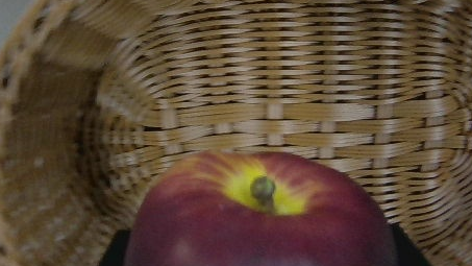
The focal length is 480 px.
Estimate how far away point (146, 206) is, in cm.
15.4
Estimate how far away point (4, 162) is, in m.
0.222
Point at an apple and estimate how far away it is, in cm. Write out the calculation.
Location: (269, 237)
Endpoints: (130, 236), (392, 236)
Apparent size = 392 - 130 = 262 px
Actual size ~ 7.4 cm
Depth = focal length * actual size / apparent size = 480 * 7.4 / 262 = 13.6 cm
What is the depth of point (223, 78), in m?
0.282
